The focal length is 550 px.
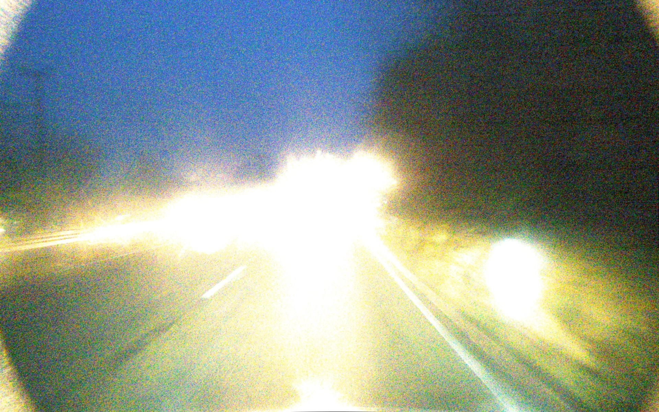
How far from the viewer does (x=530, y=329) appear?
19.9ft

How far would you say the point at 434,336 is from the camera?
6548 mm

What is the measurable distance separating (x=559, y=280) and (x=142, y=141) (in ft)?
69.3

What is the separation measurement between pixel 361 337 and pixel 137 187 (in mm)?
20218

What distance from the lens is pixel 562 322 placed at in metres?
5.89

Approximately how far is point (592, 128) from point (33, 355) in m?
9.41

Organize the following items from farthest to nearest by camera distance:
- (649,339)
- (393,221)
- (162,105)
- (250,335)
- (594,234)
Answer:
1. (393,221)
2. (162,105)
3. (594,234)
4. (250,335)
5. (649,339)

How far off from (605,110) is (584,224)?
2.51 metres

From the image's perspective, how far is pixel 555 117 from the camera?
503 inches

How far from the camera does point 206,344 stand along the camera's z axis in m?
6.14

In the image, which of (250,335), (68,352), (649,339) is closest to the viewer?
(649,339)

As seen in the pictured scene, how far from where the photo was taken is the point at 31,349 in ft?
18.4

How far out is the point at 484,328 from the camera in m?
6.80

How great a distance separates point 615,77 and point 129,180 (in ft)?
66.7

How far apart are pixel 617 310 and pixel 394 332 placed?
256 centimetres

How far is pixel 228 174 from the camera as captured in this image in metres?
25.2

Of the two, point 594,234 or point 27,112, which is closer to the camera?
point 594,234

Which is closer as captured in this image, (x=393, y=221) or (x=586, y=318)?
(x=586, y=318)

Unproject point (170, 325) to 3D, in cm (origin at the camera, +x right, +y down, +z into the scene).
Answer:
(-200, 143, 673)

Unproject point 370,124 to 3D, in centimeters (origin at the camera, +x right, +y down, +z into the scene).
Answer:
(269, -560, 4185)

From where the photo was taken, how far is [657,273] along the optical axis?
17.7ft

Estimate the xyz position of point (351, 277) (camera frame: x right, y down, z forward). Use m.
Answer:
(0.34, 1.47, 11.42)
